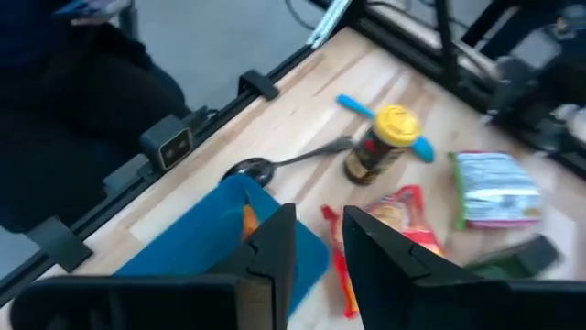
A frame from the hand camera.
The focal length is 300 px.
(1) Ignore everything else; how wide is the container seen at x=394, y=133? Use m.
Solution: 0.046
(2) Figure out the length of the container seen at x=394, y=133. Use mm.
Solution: 114
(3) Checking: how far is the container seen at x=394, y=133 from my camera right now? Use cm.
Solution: 31.2
